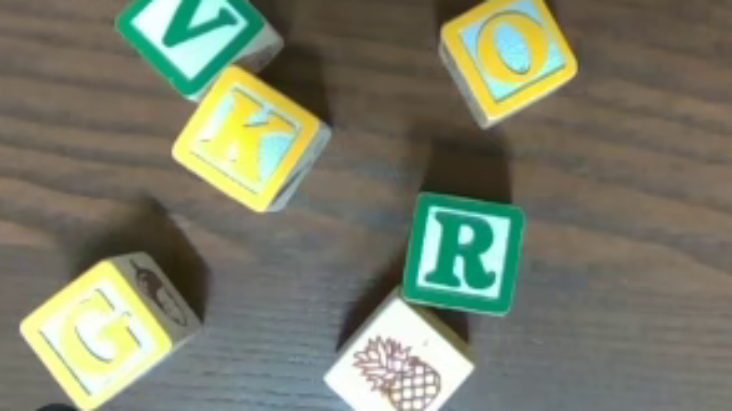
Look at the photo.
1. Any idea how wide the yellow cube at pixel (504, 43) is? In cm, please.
3.1
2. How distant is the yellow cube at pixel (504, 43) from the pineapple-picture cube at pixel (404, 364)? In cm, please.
9.1
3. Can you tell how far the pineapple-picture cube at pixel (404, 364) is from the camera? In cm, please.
21.7
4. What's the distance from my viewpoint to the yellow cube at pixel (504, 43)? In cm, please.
22.3
